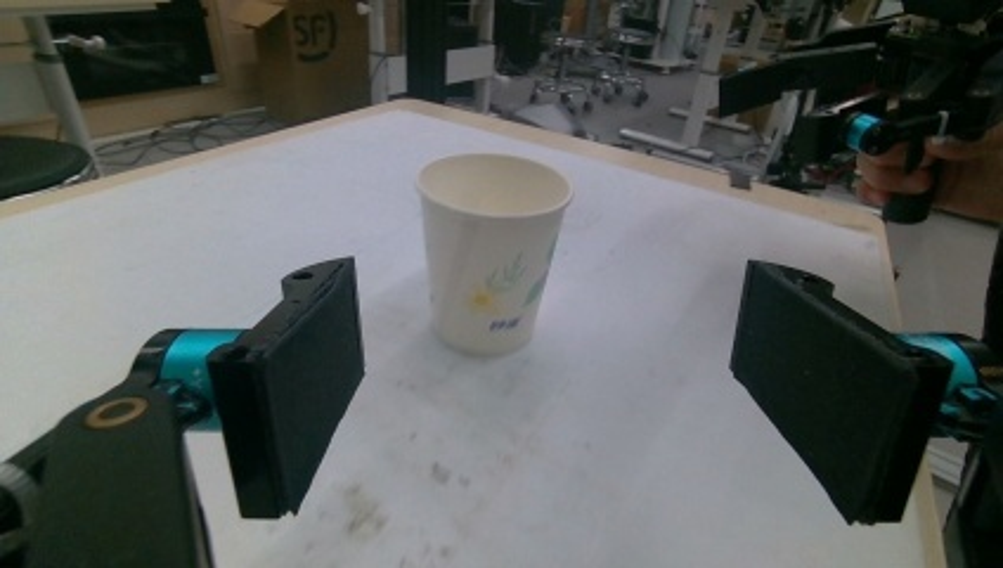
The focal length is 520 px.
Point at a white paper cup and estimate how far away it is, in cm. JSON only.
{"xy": [495, 197], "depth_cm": 26.1}
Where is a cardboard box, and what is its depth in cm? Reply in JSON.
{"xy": [311, 31], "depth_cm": 224.6}
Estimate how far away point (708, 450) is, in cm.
21.5
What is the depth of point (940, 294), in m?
1.607
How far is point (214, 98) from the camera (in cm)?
245.3
